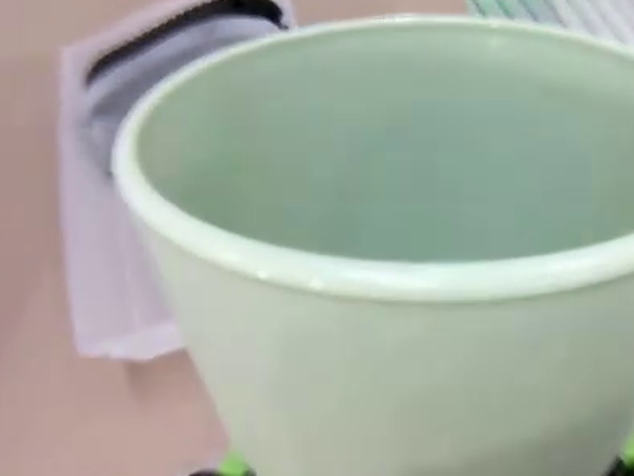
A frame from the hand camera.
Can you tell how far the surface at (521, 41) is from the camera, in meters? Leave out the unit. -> 0.104
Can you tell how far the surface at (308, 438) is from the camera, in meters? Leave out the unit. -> 0.073
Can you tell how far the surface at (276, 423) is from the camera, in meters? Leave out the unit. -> 0.075
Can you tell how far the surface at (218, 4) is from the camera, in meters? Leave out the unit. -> 0.426
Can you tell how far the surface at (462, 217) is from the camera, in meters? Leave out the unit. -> 0.126
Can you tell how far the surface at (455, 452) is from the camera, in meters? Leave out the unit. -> 0.067
